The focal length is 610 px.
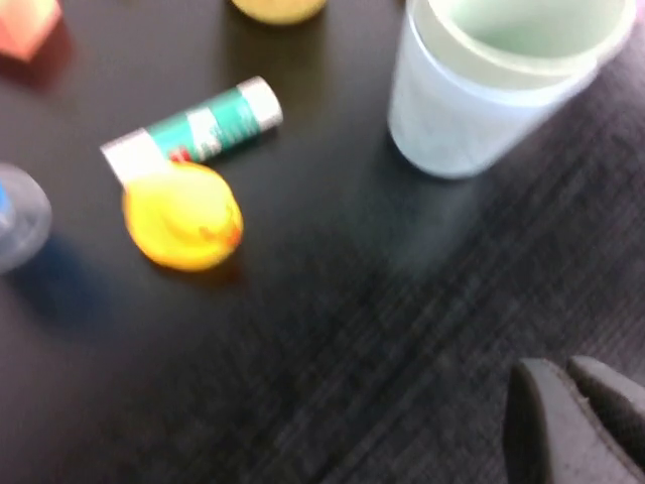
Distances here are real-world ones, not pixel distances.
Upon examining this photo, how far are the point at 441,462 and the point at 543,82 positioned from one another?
0.493ft

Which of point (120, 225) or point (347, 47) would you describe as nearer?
point (120, 225)

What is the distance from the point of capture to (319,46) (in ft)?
1.10

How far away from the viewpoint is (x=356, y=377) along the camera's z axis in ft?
0.85

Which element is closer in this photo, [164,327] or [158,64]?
[164,327]

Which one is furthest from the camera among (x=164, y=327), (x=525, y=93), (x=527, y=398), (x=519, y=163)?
(x=519, y=163)

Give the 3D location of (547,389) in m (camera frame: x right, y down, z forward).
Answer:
(0.036, 0.023, 0.099)

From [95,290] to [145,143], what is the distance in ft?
0.23

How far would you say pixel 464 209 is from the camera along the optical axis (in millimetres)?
300

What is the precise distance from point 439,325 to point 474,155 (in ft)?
0.26

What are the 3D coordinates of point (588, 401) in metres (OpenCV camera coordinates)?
(0.041, 0.024, 0.097)

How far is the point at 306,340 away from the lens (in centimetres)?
26.5

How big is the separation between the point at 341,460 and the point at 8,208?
7.09 inches

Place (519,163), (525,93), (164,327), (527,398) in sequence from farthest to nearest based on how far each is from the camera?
(519,163)
(164,327)
(525,93)
(527,398)

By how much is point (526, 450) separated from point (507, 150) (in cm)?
23.9

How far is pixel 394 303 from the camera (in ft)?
0.91

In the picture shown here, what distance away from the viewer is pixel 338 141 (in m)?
0.31

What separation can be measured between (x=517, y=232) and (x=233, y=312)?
141 millimetres

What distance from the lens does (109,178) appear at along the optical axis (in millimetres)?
290

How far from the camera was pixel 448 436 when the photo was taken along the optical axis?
0.25m

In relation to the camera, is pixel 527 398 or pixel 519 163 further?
pixel 519 163

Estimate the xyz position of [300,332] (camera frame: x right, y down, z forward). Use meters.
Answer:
(-0.011, 0.037, 0.266)

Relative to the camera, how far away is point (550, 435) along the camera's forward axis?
8.7 centimetres
